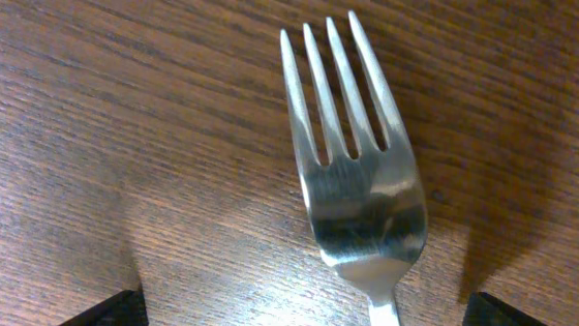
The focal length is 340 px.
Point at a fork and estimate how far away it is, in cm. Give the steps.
Location: (364, 200)
Opposite edges: (307, 210), (420, 180)
Size in the image = √((420 − 307)² + (210 − 180)²) = 117 px
True size ≈ 2.6 cm
Depth = focal length × true size ÷ size in the image = 340 × 2.6 ÷ 117 = 7.6 cm
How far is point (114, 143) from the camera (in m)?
0.085
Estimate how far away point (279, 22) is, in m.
0.080
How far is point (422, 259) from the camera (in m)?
0.097
